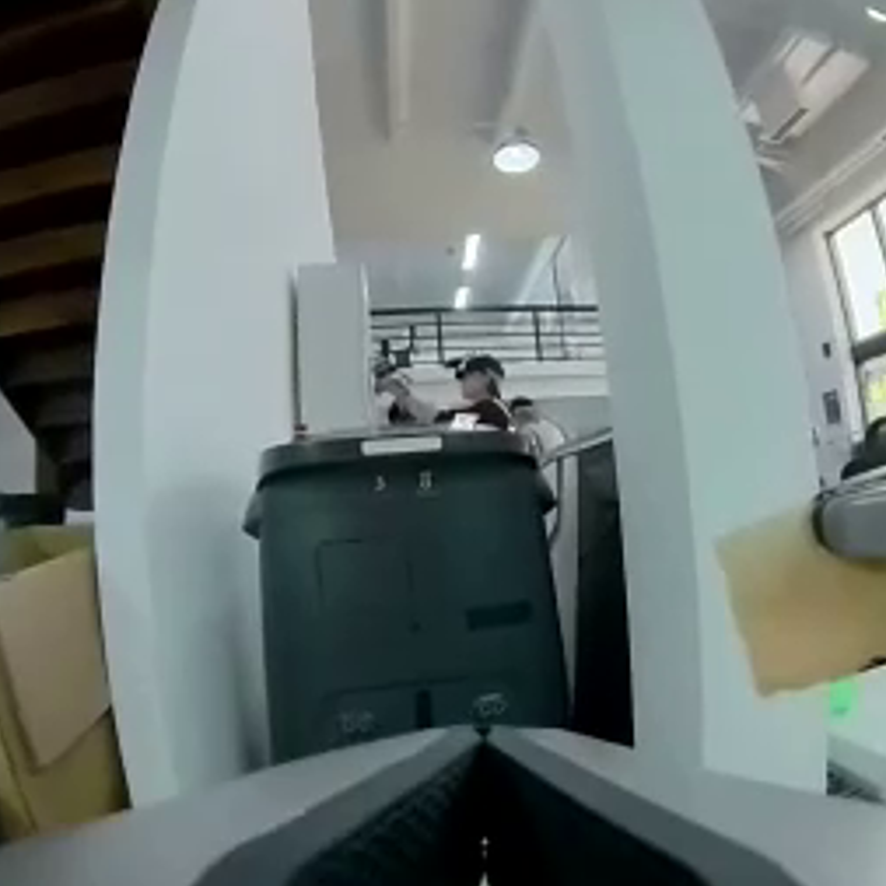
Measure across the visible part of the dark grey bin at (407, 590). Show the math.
Real size ≈ 52.8 cm
Edge pixels: (262, 602), (551, 568)
Size in pixels = sqrt((551 - 262)^2 + (602 - 568)^2) = 291 px
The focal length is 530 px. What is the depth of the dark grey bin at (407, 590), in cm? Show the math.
Distance from the camera = focal length * real size / size in pixels = 530 * 52.8 / 291 = 96.2 cm
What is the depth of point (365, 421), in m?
2.024
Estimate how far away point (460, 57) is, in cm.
451.8
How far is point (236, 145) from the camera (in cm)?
124.2
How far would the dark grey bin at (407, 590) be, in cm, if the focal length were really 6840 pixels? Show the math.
Distance from the camera = focal length * real size / size in pixels = 6840 * 52.8 / 291 = 1241.1 cm
